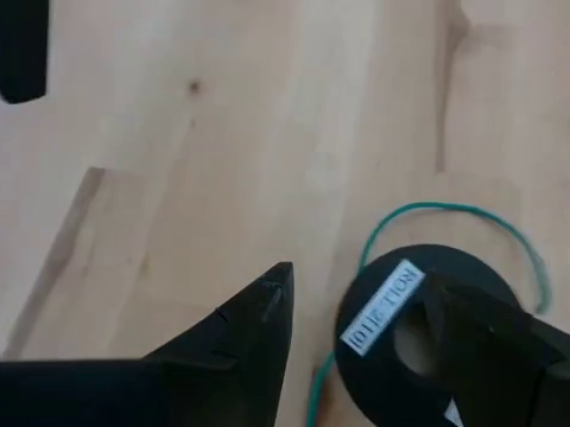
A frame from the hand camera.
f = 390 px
Query: Tell me the sideways distance I'd have to cover to line up with the small black spool. Answer in a sentence.
Result: Seen from the wrist camera, the small black spool is offset from the fingertips by 1.5 centimeters right.
Query: up/down in my cam frame to face the small black spool
Answer in a sentence.
Result: Per the wrist feed, pointing the jaws at the small black spool needs a move down.
Query: Tell me how far into the scene the small black spool sits, measured from the camera. Answer in a sentence.
Result: The range from the camera to the small black spool is 12.8 centimeters.
